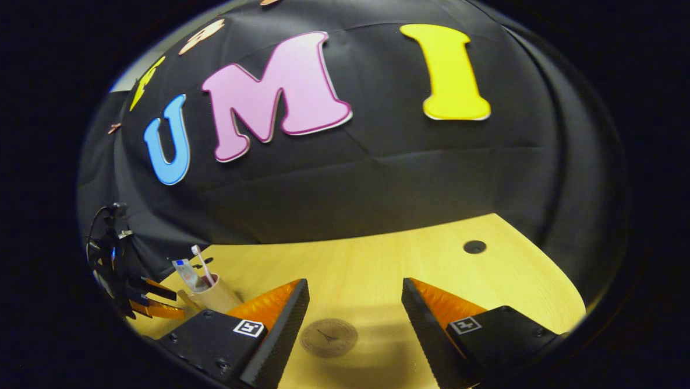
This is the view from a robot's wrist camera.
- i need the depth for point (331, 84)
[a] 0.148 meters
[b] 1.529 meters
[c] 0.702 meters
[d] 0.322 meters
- [d]
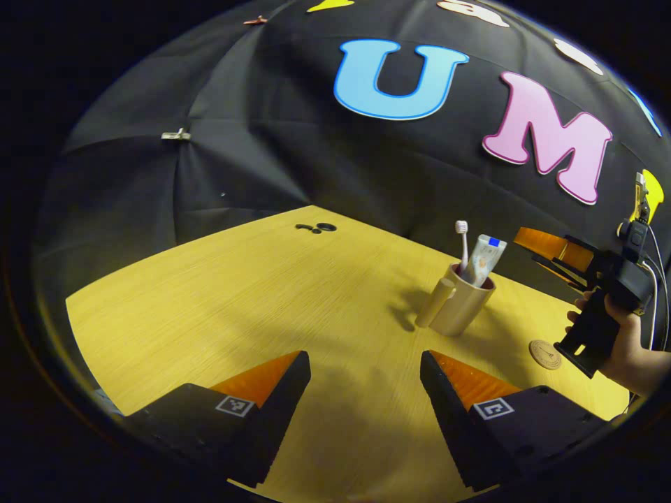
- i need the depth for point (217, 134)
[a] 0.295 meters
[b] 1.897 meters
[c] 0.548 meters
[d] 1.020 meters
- [c]
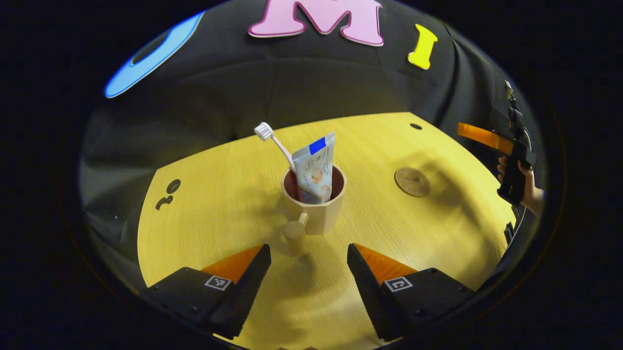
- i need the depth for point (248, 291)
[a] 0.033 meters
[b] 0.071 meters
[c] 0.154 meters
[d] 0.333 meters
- [b]
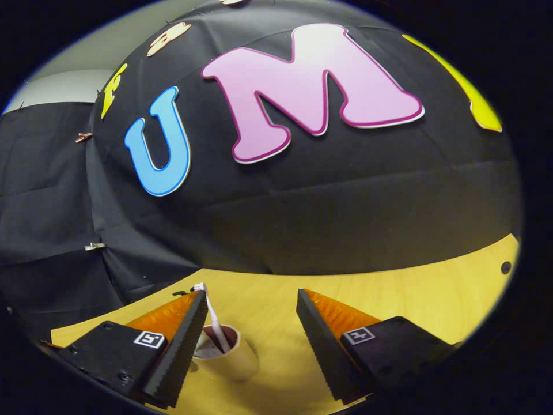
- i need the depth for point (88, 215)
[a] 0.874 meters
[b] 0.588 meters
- [b]
